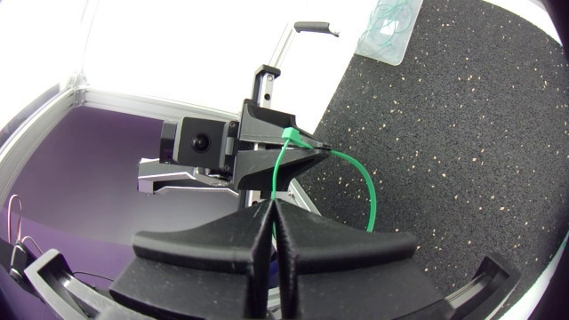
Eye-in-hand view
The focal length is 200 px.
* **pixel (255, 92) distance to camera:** 0.193m.
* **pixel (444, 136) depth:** 0.237m.
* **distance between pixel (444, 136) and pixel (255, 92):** 0.293m.
